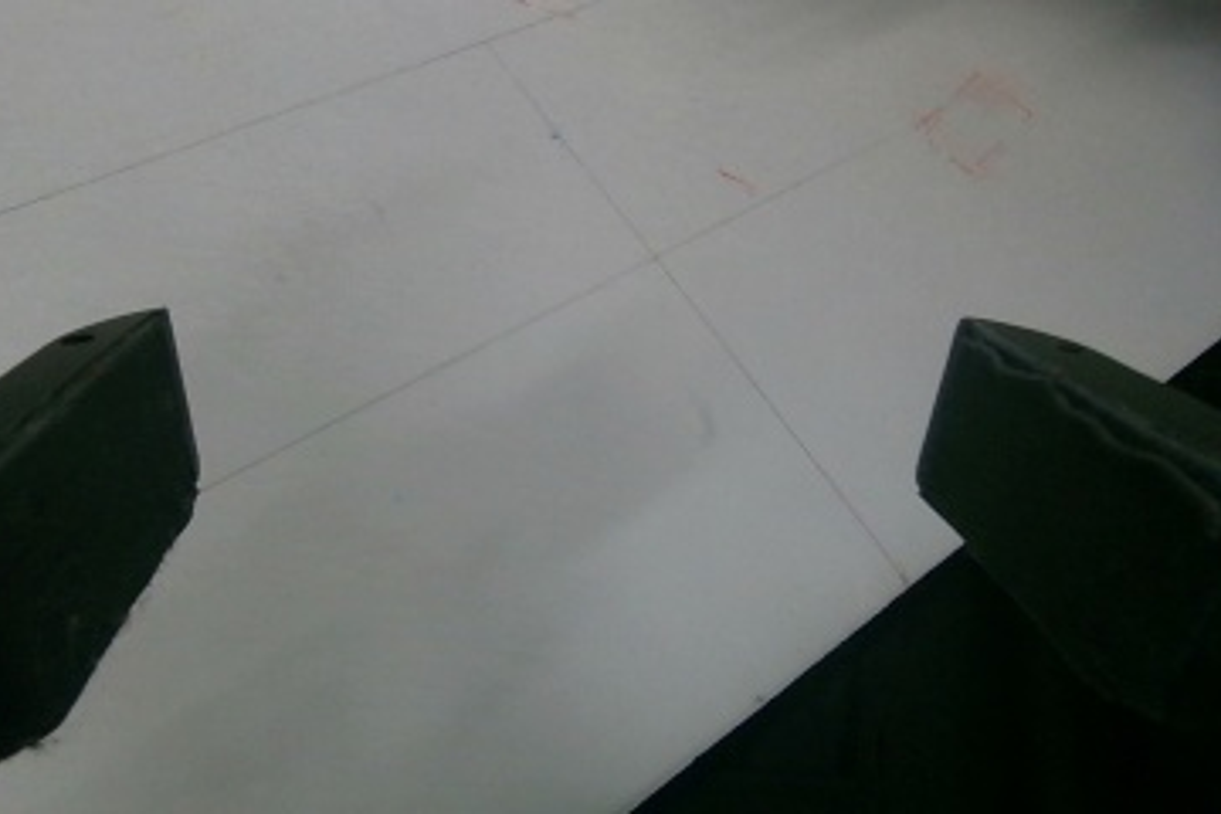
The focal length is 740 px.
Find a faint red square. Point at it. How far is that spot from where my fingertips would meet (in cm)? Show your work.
Where the fingertips would meet: at (545, 375), depth ≈ 10.8 cm
Faint red square: at (975, 120), depth ≈ 25.2 cm
Ahead = object depth − fingertip depth = 25.2 − 10.8 = 14.4 cm
Right of the fingertips ≈ 15.5 cm
Down from the fingertips ≈ -9.5 cm
Straight-line distance = √(ahead² + right² + down²) = √(14.4² + 15.5² + (-9.5)²) = 23.2 cm
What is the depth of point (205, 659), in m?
0.155
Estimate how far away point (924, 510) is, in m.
0.192
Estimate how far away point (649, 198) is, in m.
0.220
